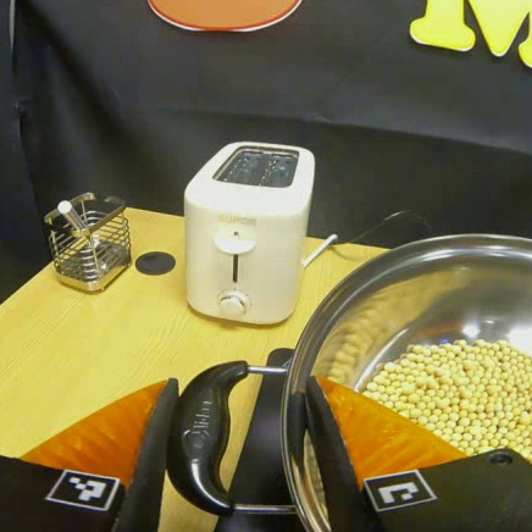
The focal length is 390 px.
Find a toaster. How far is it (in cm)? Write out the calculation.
Position in the image: (248, 230)
Edge pixels: (184, 226), (306, 238)
Span in the image = √((306 - 184)² + (238 - 226)²) = 123 px
Physical span ≈ 11.9 cm
Distance = focal length · physical span / span in the image = 390 · 11.9 / 123 = 37.7 cm
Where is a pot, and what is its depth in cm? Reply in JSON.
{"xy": [513, 345], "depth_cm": 21.6}
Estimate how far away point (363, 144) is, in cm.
66.1
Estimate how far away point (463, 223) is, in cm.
67.9
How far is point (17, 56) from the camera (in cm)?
64.9
